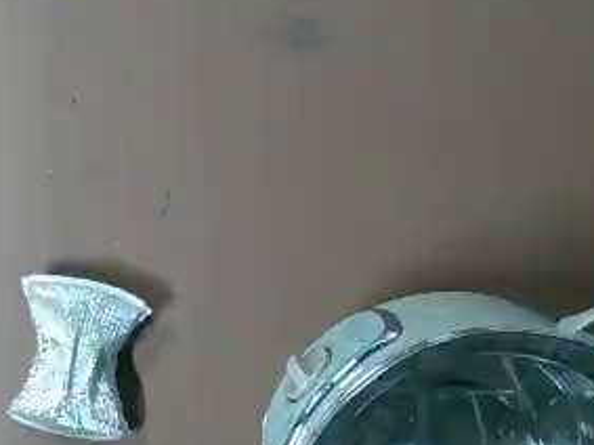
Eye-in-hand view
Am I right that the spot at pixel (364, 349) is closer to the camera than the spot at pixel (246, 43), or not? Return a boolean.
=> true
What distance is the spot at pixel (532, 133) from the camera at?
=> 60.7 centimetres
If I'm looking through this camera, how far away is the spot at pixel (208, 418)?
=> 59.0 centimetres
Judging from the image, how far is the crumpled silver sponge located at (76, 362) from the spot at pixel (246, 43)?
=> 25.2 centimetres
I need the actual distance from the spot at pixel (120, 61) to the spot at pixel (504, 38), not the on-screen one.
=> 26.2 centimetres
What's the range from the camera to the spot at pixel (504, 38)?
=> 60.1 centimetres
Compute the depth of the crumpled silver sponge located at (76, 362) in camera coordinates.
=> 55.5 centimetres
